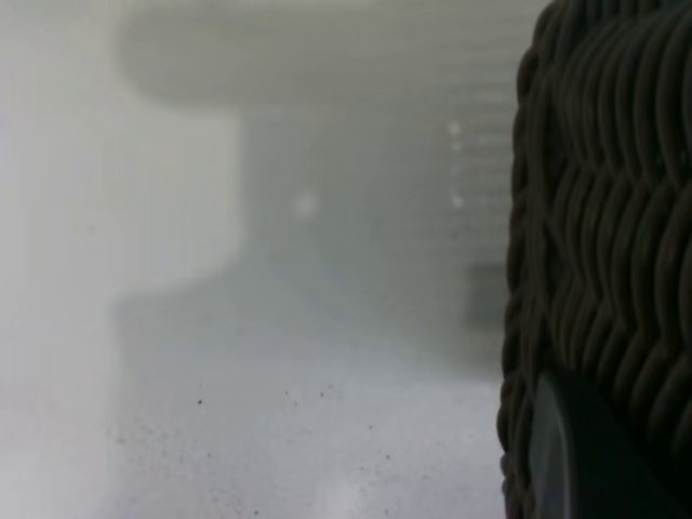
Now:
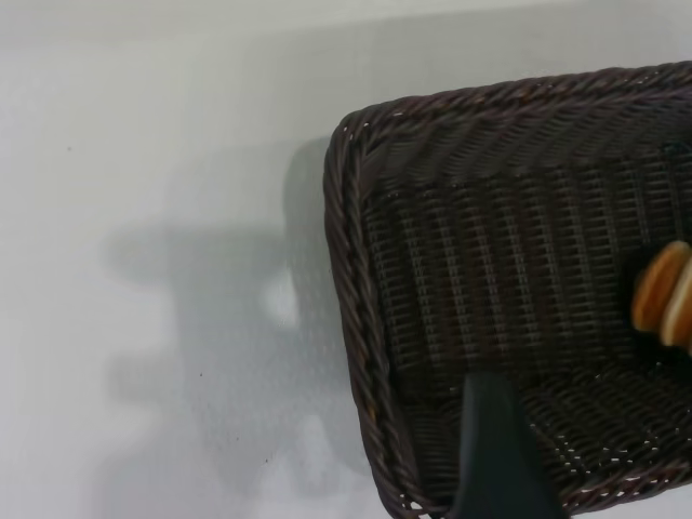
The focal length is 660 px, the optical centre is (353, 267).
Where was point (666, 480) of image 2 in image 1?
out of view
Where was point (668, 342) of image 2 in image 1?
out of view
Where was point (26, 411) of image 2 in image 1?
out of view
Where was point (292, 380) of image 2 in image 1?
[367, 417]
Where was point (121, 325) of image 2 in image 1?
[56, 294]
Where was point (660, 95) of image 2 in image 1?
out of view
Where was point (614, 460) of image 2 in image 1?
out of view
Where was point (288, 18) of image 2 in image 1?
out of view
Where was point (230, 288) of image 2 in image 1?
[273, 242]
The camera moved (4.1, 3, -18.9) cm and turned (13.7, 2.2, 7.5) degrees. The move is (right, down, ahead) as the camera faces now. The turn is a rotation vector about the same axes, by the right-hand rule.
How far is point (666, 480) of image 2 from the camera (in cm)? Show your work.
Match in image 1: out of view, so can't triangulate
Depth ≈ 31.3 cm
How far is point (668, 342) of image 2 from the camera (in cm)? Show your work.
Match in image 1: out of view, so can't triangulate
Depth ≈ 37.3 cm
